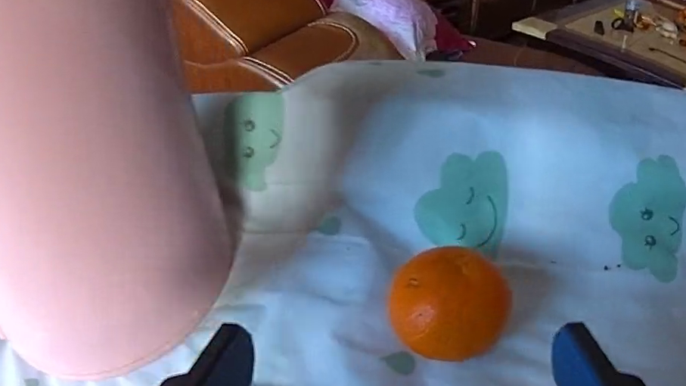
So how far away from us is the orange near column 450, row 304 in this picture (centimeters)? 16.2 centimeters
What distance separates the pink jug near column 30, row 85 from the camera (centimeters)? 9.5 centimeters
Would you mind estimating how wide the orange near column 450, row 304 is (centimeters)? 4.7 centimeters
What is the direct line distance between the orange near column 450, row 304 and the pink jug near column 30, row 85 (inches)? 6.1 inches
